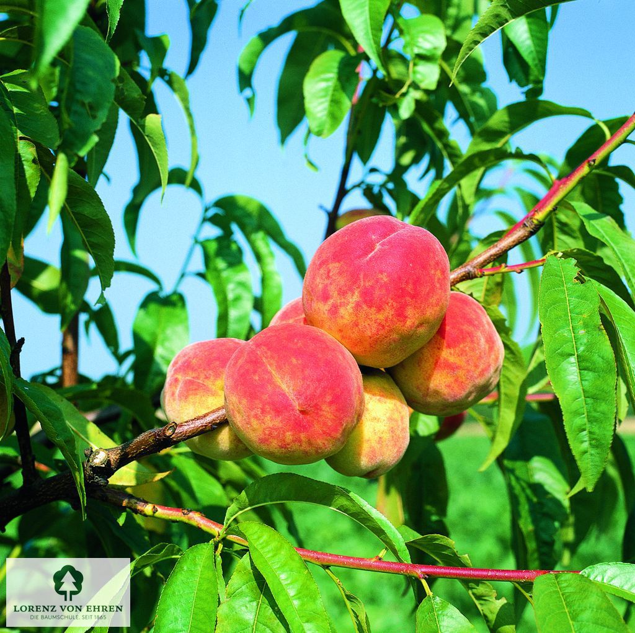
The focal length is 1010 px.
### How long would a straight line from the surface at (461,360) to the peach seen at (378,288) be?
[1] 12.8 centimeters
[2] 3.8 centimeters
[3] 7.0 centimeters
[3]

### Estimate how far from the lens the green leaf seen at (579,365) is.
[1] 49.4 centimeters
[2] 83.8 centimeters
[1]

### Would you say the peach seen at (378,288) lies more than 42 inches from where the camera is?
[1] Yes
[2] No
[2]

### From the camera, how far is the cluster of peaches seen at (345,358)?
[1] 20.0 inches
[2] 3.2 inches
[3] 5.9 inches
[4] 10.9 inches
[1]

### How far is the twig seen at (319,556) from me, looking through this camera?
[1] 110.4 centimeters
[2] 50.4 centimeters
[2]

